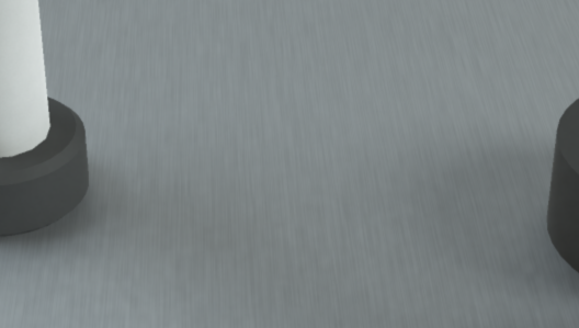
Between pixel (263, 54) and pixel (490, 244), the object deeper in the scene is pixel (263, 54).
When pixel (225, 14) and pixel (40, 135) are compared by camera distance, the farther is pixel (225, 14).
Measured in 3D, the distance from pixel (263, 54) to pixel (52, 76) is 115 mm.
